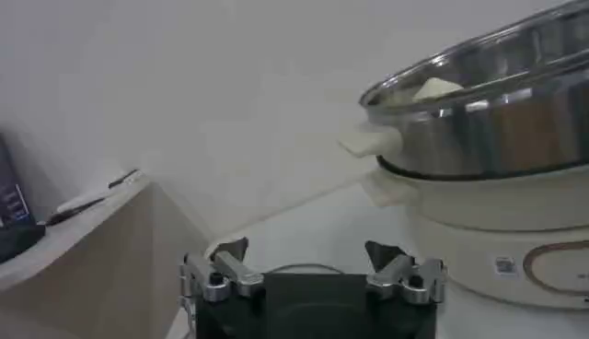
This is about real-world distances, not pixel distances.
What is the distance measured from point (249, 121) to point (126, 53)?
0.291m

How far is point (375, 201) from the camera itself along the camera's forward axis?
31.0 centimetres

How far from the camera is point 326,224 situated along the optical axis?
59.7 centimetres

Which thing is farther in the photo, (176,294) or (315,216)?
(176,294)

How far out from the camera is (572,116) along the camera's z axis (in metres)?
0.187

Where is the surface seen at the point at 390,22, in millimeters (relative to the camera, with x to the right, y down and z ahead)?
(195, -294, 603)

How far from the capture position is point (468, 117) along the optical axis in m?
0.215

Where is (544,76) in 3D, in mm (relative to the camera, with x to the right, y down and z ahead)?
(154, -57, 185)

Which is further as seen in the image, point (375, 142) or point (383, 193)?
point (383, 193)

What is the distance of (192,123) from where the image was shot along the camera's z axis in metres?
0.680

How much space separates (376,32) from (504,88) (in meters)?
0.472

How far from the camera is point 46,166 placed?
2.352ft

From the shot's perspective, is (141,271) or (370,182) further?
(141,271)

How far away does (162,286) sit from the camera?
826mm

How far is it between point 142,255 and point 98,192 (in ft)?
0.715

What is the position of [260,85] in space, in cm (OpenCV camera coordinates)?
(-6.8, -18.1, 65.0)

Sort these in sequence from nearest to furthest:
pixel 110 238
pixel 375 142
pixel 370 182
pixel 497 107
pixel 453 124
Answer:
pixel 497 107 < pixel 453 124 < pixel 375 142 < pixel 370 182 < pixel 110 238

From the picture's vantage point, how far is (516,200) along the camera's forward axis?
0.744 feet

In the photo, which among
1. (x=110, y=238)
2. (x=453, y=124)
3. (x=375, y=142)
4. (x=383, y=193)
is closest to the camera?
(x=453, y=124)

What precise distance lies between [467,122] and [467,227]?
106mm

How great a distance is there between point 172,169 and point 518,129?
67.4cm

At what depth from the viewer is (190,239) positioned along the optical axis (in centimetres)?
77.7

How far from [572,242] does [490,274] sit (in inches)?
2.77
